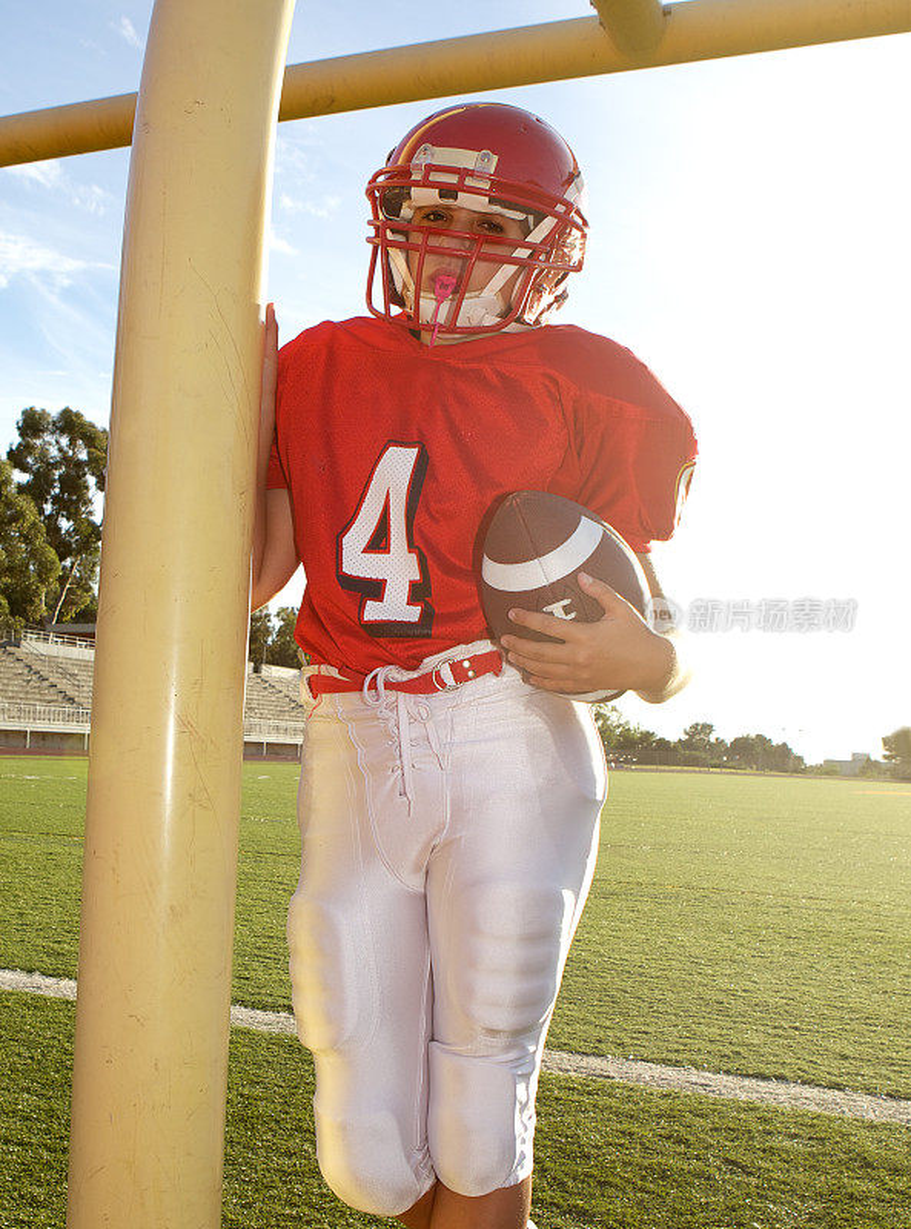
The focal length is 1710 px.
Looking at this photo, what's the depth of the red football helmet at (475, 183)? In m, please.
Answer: 2.02
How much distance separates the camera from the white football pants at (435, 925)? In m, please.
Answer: 1.91
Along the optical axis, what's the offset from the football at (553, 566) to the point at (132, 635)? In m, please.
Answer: -0.42
